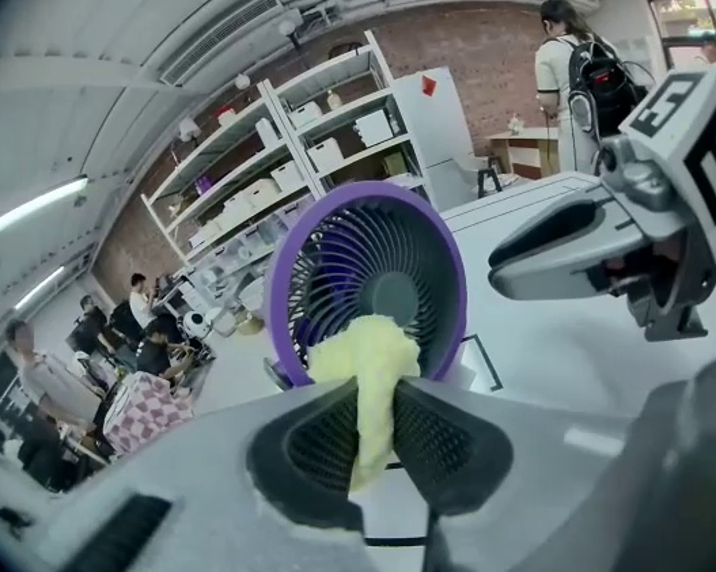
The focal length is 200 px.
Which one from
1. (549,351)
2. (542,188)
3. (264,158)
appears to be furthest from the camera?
(264,158)

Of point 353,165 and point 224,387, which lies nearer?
point 224,387

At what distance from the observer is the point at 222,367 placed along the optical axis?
1.939m

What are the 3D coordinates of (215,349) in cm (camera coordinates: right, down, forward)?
(-180.0, 81.5, 228.9)

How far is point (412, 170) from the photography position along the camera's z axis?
203.1cm

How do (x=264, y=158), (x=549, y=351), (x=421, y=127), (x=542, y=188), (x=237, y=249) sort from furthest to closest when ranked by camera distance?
1. (x=237, y=249)
2. (x=264, y=158)
3. (x=421, y=127)
4. (x=542, y=188)
5. (x=549, y=351)

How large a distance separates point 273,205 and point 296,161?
70.7 cm

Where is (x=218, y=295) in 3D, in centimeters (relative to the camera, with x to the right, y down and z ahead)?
(-176.8, 13.5, 235.2)

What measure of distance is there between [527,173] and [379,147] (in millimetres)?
1516

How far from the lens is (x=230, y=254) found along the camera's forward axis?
6.895 ft

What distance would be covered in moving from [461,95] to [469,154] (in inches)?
39.34

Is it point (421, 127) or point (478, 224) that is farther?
point (421, 127)

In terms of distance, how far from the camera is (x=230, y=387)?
1651mm

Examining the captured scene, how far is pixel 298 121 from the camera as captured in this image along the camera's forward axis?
143.8cm

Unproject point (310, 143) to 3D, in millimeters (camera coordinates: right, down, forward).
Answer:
(-543, -1548, 1935)

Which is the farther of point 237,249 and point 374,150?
point 237,249

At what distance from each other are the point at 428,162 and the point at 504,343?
1.962 metres

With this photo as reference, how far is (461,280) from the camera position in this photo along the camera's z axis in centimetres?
15.5

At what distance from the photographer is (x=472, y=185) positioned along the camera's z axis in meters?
1.431

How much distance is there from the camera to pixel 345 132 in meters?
1.971

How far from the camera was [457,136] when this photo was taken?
1485 millimetres

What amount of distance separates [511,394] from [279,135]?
2.282m

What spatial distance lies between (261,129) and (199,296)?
2.518 metres
